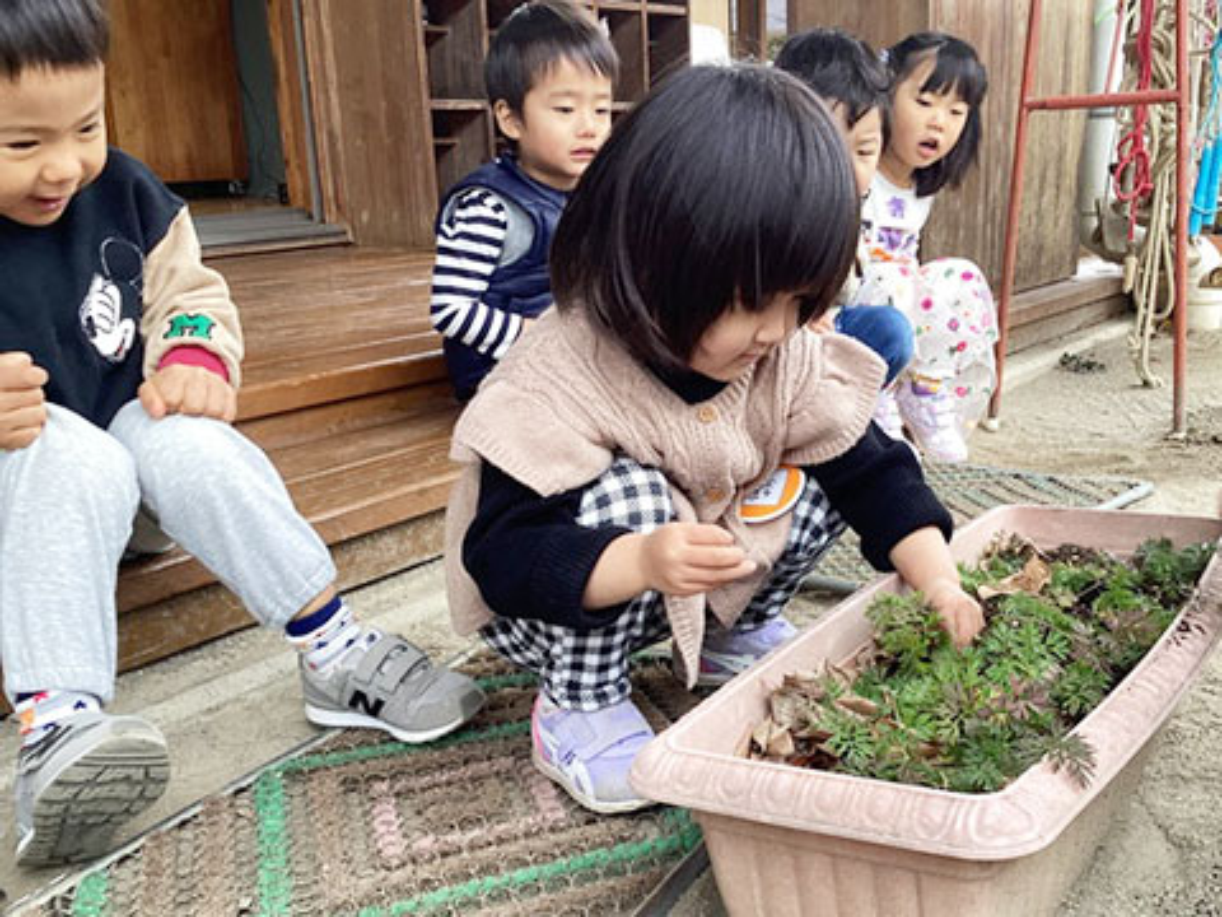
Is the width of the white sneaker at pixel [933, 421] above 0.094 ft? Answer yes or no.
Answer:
Yes
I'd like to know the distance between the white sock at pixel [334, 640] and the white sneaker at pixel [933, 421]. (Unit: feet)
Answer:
3
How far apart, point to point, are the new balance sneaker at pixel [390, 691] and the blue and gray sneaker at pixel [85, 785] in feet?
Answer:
1
